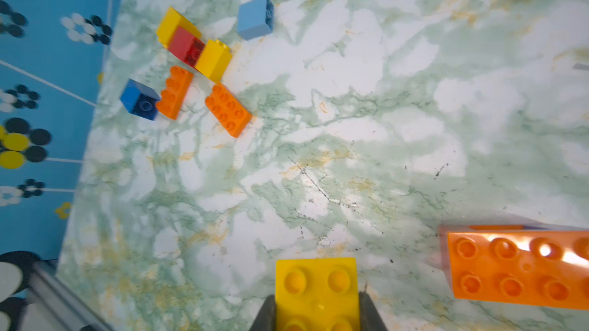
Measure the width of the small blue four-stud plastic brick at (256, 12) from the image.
44 millimetres.
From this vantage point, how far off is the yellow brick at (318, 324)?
86 millimetres.
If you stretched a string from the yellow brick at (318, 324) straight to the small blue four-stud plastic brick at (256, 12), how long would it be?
294 millimetres.
